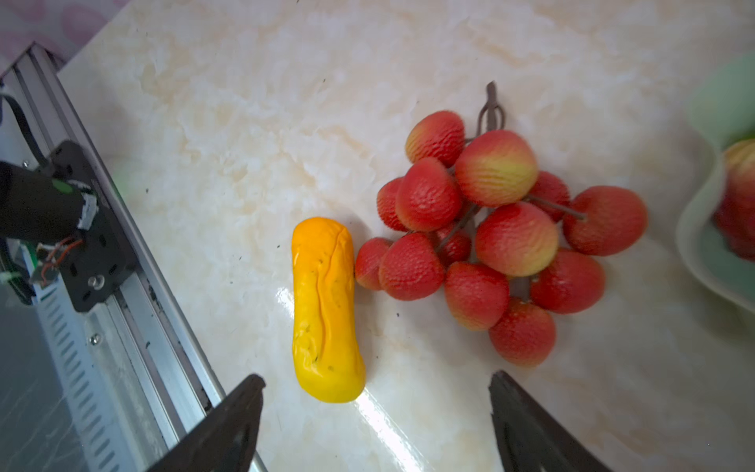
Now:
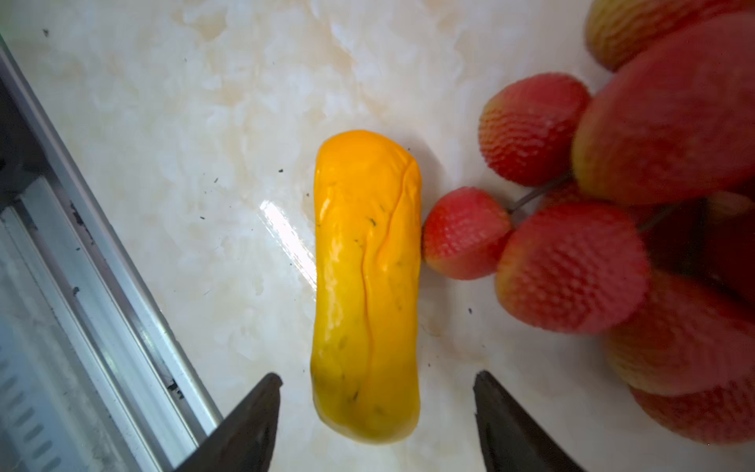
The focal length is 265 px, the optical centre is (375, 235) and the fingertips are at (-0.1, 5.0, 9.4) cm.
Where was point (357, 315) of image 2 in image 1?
[315, 312]
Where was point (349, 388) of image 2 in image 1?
[312, 356]
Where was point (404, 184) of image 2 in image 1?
[337, 240]
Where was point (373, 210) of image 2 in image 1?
[321, 255]
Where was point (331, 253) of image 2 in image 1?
[300, 281]
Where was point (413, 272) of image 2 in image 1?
[346, 286]
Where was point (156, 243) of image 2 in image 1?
[202, 304]
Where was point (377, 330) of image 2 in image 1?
[326, 320]
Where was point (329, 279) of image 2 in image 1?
[299, 295]
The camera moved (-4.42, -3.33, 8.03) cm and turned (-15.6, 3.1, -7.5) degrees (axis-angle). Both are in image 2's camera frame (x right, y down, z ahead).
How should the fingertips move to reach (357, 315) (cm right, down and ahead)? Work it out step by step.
In image 1: (315, 312)
Lens distortion: small
With the camera's turn undone = (315, 312) rotated by (15.6, -3.1, 7.5) degrees = (297, 229)
Disparity in y = 229 - 315 = -86 px
Pixels from centre = 229 - 235 = -6 px
Depth = (focal length * move down - pixels from centre * move ahead) / disparity = (265 * (-3.33) - (-6) * 8.03) / (-86) = (-882.45 - (-48.18)) / (-86) = -834.27 / (-86) = 9.7 cm
Right of the camera ~ -0.6 cm
Down from the camera ~ 2.7 cm
Offset = (right, down, depth) - fingertips = (-0.6, 2.7, 9.7) - (-0.1, 5.0, 9.4) = (-0.5, -2.3, 0.3) cm
Would the fingertips close on that exact spot? no
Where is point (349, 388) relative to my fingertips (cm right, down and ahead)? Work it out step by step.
In image 1: (312, 356)
Lens distortion: small
With the camera's turn undone = (312, 356) rotated by (15.6, -3.1, 7.5) degrees = (292, 269)
Disparity in y = 269 - 388 = -119 px
Pixels from centre = 269 - 235 = 34 px
Depth = (focal length * move down - pixels from centre * move ahead) / disparity = (265 * (-3.33) - 34 * 8.03) / (-119) = (-882.45 - 273.02) / (-119) = -1155.47 / (-119) = 9.7 cm
Right of the camera ~ -0.9 cm
Down from the camera ~ 5.2 cm
Offset = (right, down, depth) - fingertips = (-0.9, 5.2, 9.7) - (-0.1, 5.0, 9.4) = (-0.8, 0.2, 0.3) cm
Would the fingertips close on that exact spot? yes
